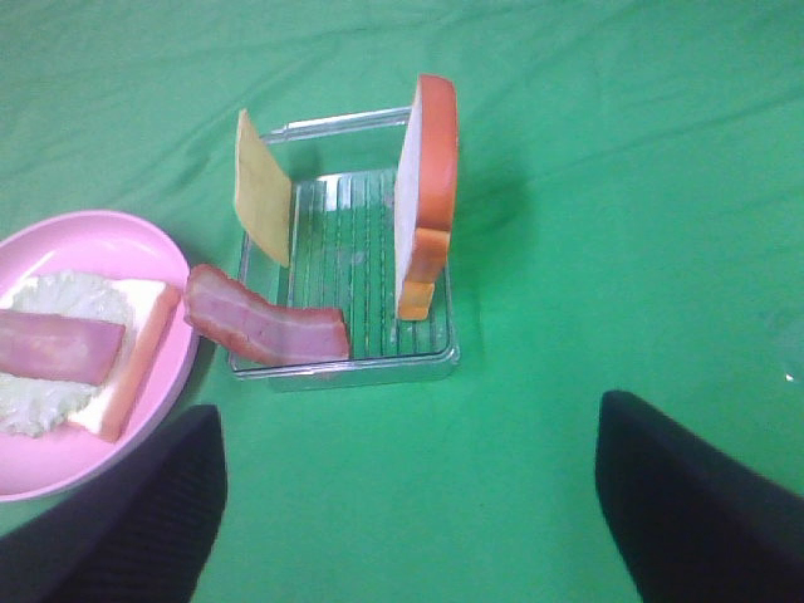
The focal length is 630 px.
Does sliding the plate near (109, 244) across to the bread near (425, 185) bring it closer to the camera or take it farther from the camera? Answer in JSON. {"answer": "closer"}
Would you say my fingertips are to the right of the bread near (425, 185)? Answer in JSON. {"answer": false}
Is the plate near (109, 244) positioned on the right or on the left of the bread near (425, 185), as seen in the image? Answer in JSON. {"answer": "left"}
